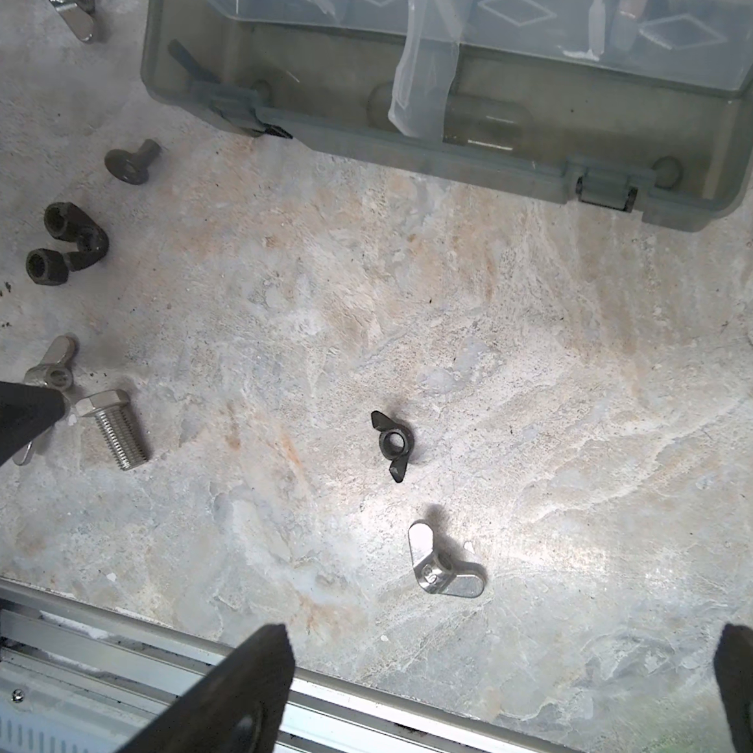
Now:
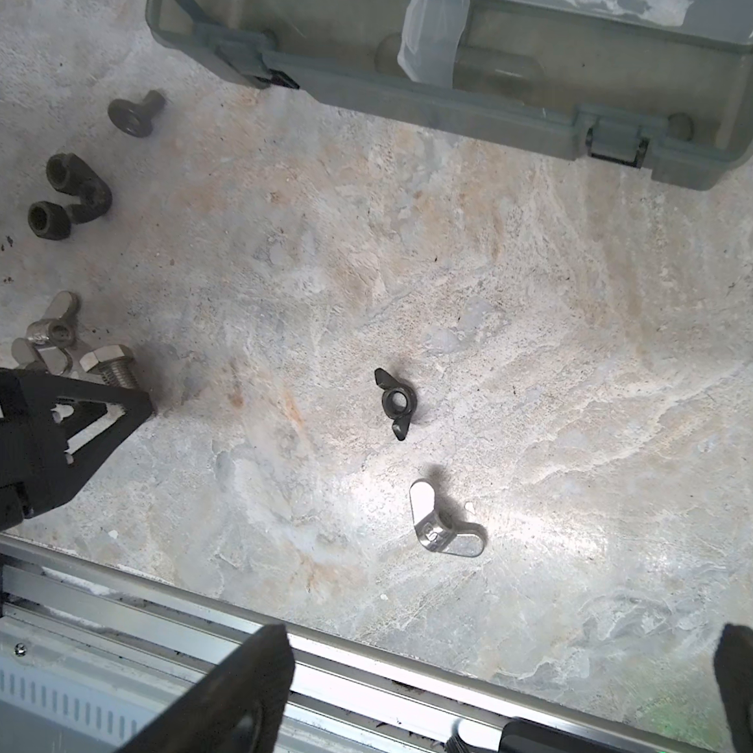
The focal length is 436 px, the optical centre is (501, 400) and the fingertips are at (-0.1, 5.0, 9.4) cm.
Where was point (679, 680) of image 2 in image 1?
[684, 719]
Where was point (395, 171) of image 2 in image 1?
[389, 215]
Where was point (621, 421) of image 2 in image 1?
[619, 460]
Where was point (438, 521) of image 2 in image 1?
[437, 562]
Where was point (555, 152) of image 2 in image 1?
[546, 196]
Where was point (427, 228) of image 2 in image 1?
[421, 270]
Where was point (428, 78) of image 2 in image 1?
[419, 130]
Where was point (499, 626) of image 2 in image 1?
[500, 667]
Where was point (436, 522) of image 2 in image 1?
[435, 563]
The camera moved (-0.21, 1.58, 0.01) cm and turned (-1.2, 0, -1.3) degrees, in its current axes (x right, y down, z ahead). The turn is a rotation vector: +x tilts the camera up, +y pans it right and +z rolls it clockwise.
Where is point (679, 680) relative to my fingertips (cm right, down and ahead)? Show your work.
Same point in image 1: (684, 719)
Lens distortion: small
Without the rotation = (684, 719) rotated by (1.2, 0, 1.3) degrees = (674, 709)
Disparity in y = 709 - 680 = 29 px
Pixels from centre = 709 - 400 = 309 px
Depth = (focal length × move down - pixels from centre × move ahead) / disparity = (436 × 1.58 - 309 × 0.01) / 29 = (688.88 - 3.09) / 29 = 685.79 / 29 = 23.6 cm
Right of the camera ≈ 9.7 cm
Down from the camera ≈ 14.1 cm
Offset = (right, down, depth) - fingertips = (9.7, 14.1, 23.6) - (-0.1, 5.0, 9.4) = (9.8, 9.1, 14.2) cm
Between the fingers? no
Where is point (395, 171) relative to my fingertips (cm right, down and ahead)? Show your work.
Same point in image 1: (389, 215)
Lens distortion: small, but non-square pixels can throw off triangulation
Depth ≈ 25.1 cm
Right of the camera ≈ -6.1 cm
Down from the camera ≈ -12.4 cm
Offset = (right, down, depth) - fingertips = (-6.1, -12.4, 25.1) - (-0.1, 5.0, 9.4) = (-6.0, -17.4, 15.7) cm
Between the fingers? no
